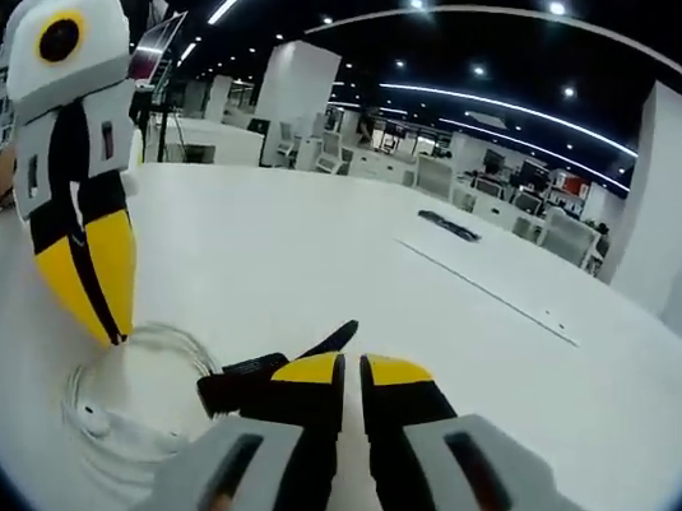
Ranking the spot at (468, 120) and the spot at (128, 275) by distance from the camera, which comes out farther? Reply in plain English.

I think the spot at (468, 120).

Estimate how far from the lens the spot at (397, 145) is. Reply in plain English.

Looks like 5.4 meters.

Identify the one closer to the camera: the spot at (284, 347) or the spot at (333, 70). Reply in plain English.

The nearer one is the spot at (284, 347).

